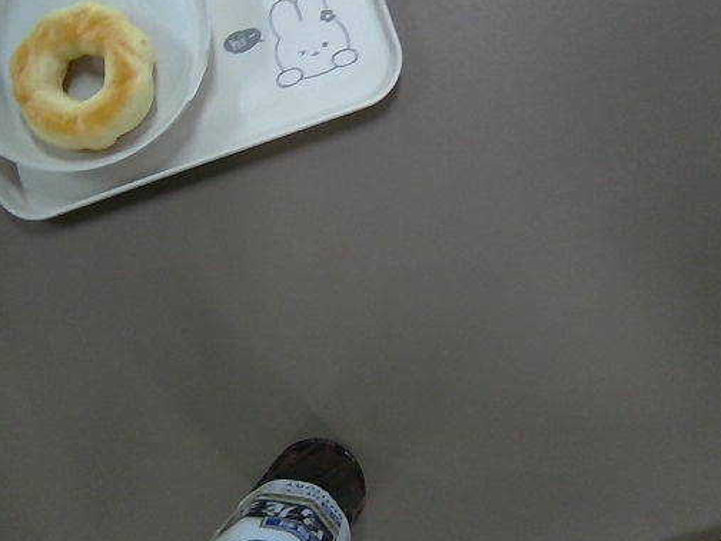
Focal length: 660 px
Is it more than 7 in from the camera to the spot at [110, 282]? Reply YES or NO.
YES.
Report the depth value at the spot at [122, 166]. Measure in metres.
Roughly 0.465 m from the viewpoint.
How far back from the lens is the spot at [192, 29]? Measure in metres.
Approximately 0.462 m.
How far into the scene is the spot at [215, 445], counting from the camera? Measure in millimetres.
About 456 mm from the camera.
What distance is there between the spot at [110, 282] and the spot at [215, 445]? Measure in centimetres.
Best guess: 13.6 cm.
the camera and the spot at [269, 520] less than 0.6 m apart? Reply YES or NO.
YES.
